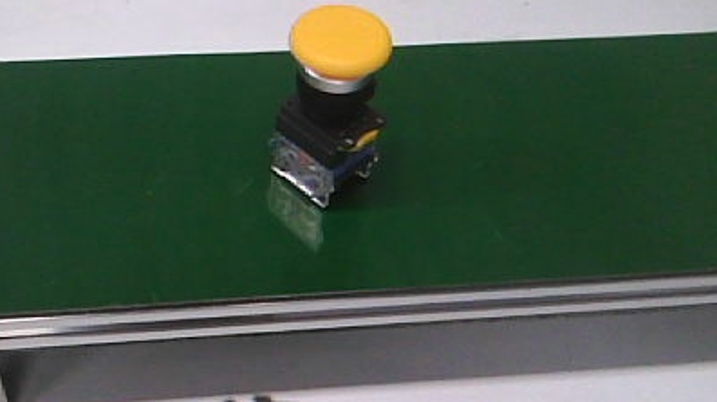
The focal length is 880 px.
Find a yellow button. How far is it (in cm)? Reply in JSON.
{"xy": [336, 40], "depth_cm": 32.5}
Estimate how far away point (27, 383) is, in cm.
39.3
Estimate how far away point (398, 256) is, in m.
0.356
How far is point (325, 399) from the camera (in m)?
0.394
